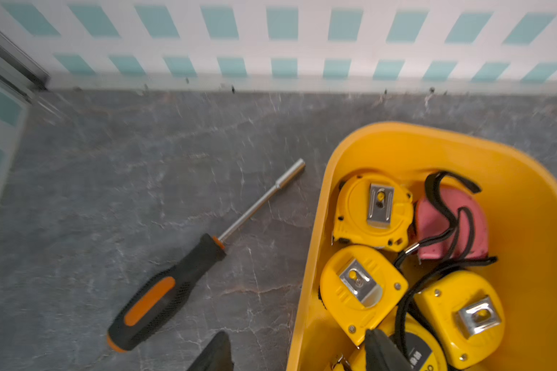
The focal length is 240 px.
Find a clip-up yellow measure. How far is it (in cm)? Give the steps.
Location: (362, 282)
Edge pixels: (332, 315), (385, 258)
Apparent size = √((385 − 332)² + (315 − 258)²) = 78 px
Physical size ≈ 5.7 cm
Depth = focal length × physical size / apparent size = 240 × 5.7 / 78 = 17.5 cm
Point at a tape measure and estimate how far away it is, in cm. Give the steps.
Location: (374, 210)
Edge pixels: (337, 203), (413, 217)
Apparent size = √((413 − 337)² + (217 − 203)²) = 77 px
Physical size ≈ 6.1 cm
Depth = focal length × physical size / apparent size = 240 × 6.1 / 77 = 19.0 cm
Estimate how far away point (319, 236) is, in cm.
16.3
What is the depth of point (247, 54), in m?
0.256
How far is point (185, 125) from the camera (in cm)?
25.3
